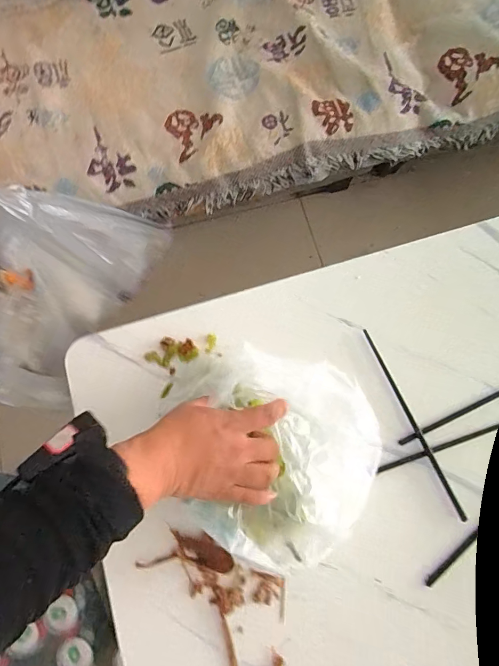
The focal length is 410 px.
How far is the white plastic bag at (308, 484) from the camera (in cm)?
42.9
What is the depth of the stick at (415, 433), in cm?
48.5
